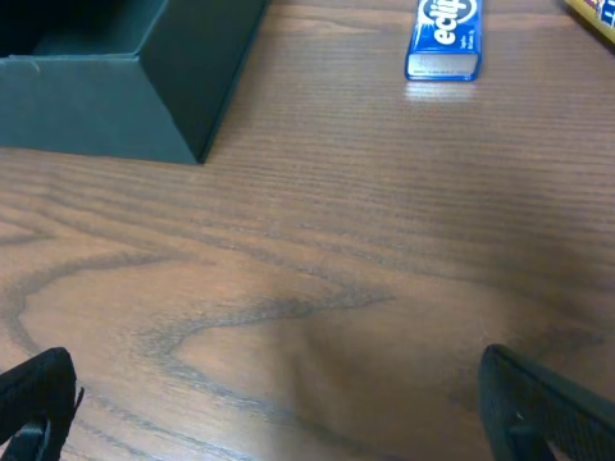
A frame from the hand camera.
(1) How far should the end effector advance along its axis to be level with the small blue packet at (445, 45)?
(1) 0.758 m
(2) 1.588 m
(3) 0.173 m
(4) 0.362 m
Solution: (3) 0.173 m
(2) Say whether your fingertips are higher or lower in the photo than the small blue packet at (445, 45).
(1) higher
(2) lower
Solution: (2) lower
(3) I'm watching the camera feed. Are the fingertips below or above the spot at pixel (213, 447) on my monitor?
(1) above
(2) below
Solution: (1) above
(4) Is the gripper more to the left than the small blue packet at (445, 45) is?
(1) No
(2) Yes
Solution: (2) Yes
